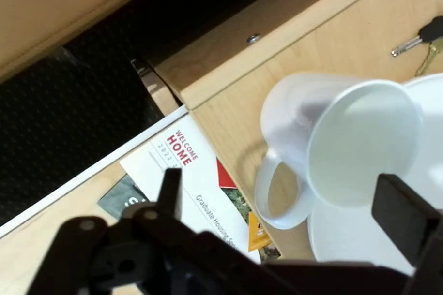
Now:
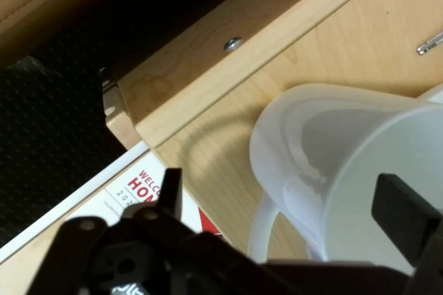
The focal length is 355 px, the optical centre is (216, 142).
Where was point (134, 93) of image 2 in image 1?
[174, 73]
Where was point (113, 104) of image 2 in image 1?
[154, 82]
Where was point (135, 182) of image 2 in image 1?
[172, 138]
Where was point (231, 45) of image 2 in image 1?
[252, 39]
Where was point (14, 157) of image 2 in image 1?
[40, 138]
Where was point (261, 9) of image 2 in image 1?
[275, 15]
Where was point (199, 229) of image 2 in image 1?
[216, 181]
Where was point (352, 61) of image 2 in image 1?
[341, 57]
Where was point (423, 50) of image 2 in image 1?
[396, 53]
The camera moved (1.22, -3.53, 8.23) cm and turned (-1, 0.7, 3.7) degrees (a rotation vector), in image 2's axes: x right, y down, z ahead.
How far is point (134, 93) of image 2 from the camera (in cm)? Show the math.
Same point in image 1: (174, 73)
Lens distortion: small
Corrected for the turn = (174, 73) rotated by (1, -0.7, -3.7) degrees = (165, 69)
Disparity in x = 165 − 134 = 31 px
Pixels from centre = 165 − 216 = -51 px
Depth = (focal length × move right − pixels from centre × move ahead) ÷ disparity = (355 × 1.22 − (-51) × 8.23) ÷ 31 = (433.1 − (-419.73)) ÷ 31 = 852.83 ÷ 31 = 27.5 cm
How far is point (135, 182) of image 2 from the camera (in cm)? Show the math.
Same point in image 1: (172, 138)
Lens distortion: small
Corrected for the turn = (172, 138) rotated by (1, -0.7, -3.7) degrees = (167, 135)
Disparity in y = 135 − 182 = -47 px
Pixels from centre = 135 − 142 = -7 px
Depth = (focal length × move down − pixels from centre × move ahead) ÷ disparity = (355 × (-3.53) − (-7) × 8.23) ÷ (-47) = (-1253.15 − (-57.61)) ÷ (-47) = -1195.54 ÷ (-47) = 25.4 cm
